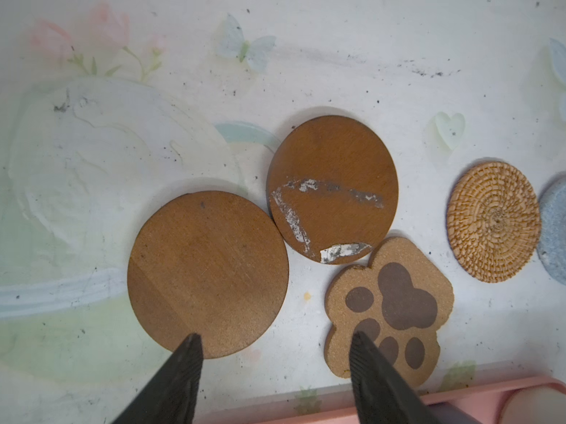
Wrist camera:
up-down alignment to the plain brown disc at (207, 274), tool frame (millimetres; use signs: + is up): -27
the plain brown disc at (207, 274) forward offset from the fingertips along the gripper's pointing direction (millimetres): 73
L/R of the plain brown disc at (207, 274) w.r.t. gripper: left
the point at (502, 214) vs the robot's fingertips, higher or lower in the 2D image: higher
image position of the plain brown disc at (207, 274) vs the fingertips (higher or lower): higher
